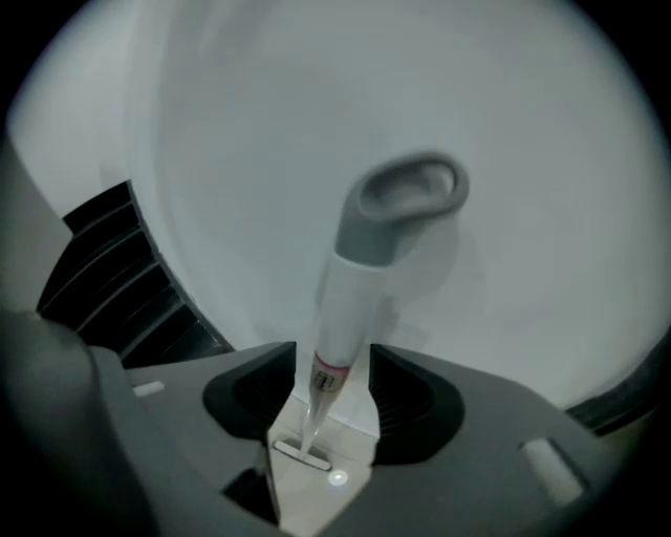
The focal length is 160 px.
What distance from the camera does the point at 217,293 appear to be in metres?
0.207

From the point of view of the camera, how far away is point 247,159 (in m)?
0.085

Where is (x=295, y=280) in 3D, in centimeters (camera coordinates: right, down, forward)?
(-3.1, 1.0, 11.7)

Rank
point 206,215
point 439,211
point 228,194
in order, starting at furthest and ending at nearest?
point 206,215, point 228,194, point 439,211

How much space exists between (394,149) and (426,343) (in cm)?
11.2

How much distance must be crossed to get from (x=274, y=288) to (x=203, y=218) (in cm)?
11.3

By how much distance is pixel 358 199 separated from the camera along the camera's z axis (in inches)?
2.58

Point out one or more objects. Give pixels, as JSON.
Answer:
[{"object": "grey looped grip", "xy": [407, 205]}]

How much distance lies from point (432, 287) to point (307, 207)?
0.079 meters

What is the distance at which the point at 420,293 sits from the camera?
0.076 metres

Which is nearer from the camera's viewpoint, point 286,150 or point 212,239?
point 286,150

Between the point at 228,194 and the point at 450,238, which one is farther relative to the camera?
the point at 228,194

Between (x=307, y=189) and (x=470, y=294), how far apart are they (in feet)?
0.331

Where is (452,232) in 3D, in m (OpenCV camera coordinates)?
(0.051, -0.015, 0.059)

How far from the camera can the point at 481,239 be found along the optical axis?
54mm

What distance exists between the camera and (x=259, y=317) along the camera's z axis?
17.6cm

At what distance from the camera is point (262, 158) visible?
0.081m

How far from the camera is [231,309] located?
209 millimetres
